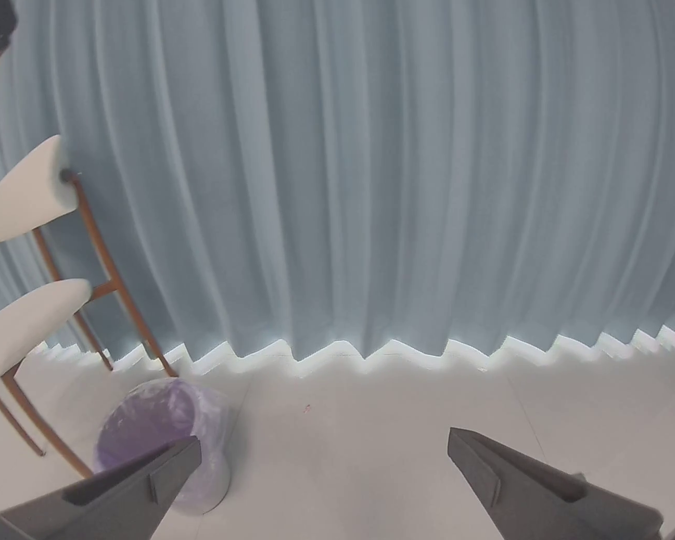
Estimate the distance from the camera to the spot at pixel x=425, y=406. Report lengths in millimetres.

Approximately 660 mm.

From the camera's point of view, is the spot at pixel x=349, y=206 or the spot at pixel x=401, y=524 farther away?

The spot at pixel x=349, y=206, I'd say.

Quick one: the spot at pixel x=325, y=387 or the spot at pixel x=160, y=505, which is farther out from the camera?

The spot at pixel x=325, y=387 is further away.

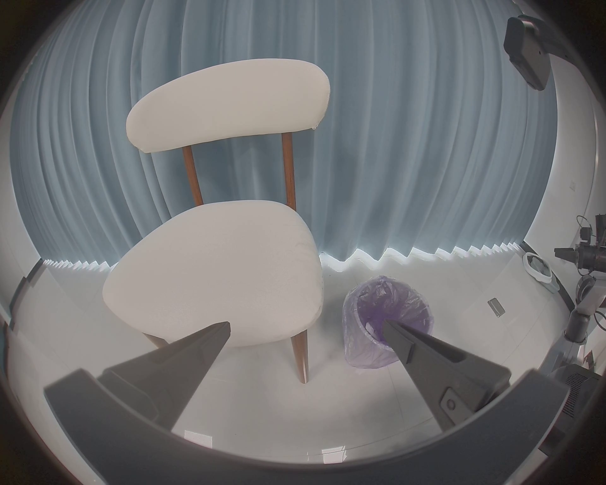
Estimate the distance from the camera to the spot at pixel x=260, y=182. Report lengths in millimetres.

Approximately 570 mm.

From the camera's point of view, is the spot at pixel x=303, y=183 or the spot at pixel x=260, y=325 farther away?

The spot at pixel x=303, y=183, I'd say.

Quick one: the spot at pixel x=363, y=192 or the spot at pixel x=265, y=294, which is farther out from the camera?

The spot at pixel x=363, y=192 is further away.

